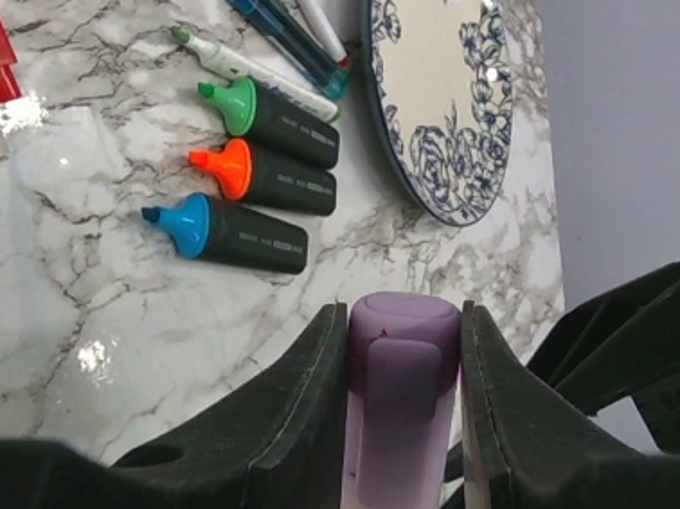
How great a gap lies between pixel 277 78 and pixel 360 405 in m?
0.225

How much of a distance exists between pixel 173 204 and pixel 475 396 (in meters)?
0.224

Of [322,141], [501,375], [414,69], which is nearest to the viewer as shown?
[501,375]

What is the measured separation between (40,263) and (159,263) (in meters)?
0.050

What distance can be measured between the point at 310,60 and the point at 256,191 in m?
0.088

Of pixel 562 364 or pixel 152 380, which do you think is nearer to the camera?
pixel 562 364

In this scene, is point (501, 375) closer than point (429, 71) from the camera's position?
Yes

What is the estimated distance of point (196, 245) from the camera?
0.951 ft

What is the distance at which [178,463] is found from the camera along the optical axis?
7.3 centimetres

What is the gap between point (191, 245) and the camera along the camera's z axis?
29.0 centimetres

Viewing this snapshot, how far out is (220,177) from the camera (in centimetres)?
30.8

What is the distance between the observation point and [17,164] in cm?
24.5

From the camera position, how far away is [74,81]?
0.262m

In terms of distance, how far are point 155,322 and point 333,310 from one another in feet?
0.537

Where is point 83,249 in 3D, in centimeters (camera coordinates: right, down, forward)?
(-9.0, -0.2, 26.4)

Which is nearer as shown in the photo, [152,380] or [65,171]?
[65,171]

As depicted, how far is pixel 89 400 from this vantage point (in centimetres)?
26.6

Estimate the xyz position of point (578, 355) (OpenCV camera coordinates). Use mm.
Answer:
(73, 31, 210)

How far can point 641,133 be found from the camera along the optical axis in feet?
2.317

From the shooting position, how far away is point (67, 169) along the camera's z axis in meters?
0.259

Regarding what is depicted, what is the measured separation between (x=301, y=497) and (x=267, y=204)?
0.810 feet

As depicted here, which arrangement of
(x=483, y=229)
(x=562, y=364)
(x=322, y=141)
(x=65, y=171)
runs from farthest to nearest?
(x=483, y=229), (x=322, y=141), (x=65, y=171), (x=562, y=364)

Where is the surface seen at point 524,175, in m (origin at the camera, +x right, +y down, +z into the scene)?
(0.174, -0.075, 0.647)
